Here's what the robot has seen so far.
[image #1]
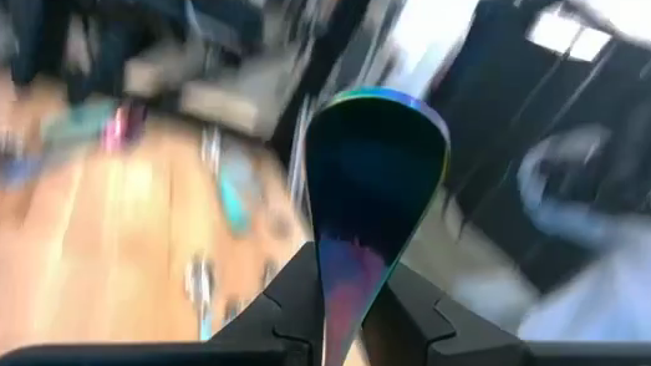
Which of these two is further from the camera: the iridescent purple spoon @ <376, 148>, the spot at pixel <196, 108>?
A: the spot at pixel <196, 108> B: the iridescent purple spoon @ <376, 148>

A

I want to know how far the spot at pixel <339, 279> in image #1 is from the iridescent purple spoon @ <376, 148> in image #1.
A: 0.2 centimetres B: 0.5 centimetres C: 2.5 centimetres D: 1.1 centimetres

C

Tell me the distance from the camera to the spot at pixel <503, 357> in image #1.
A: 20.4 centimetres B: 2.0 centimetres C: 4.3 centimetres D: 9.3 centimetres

C

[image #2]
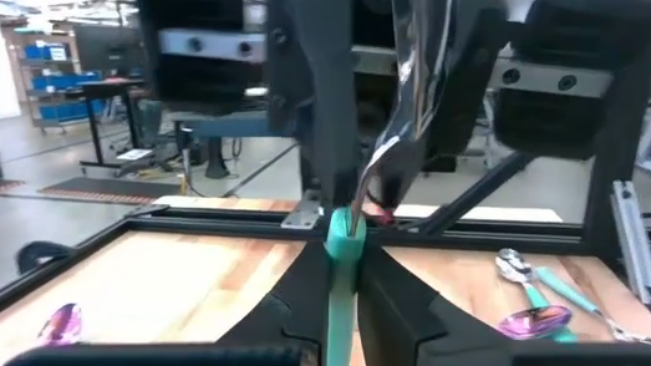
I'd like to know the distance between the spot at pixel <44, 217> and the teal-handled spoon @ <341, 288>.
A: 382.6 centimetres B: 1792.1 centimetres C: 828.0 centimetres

A

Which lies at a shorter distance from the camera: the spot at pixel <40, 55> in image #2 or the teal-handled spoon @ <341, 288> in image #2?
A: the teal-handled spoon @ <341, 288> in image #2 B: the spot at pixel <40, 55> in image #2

A

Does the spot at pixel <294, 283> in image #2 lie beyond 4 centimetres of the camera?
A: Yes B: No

A

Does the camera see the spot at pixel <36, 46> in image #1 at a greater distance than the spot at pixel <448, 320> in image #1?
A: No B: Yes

B

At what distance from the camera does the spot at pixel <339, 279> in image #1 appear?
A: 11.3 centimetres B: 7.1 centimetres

B

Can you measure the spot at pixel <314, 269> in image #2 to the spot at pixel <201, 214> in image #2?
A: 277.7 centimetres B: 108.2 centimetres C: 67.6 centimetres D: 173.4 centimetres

C

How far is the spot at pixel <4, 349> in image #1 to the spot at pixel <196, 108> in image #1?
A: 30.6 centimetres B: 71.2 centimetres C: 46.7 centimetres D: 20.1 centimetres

C

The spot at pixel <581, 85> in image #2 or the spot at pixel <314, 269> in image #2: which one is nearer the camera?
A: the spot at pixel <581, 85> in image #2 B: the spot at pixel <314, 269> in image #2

B

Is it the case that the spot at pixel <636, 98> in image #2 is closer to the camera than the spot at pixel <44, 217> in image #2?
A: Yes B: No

A

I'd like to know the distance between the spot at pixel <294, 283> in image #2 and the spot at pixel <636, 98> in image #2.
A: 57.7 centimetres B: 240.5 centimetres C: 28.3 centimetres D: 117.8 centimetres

A

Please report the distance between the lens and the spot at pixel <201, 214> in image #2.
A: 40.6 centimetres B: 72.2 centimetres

B

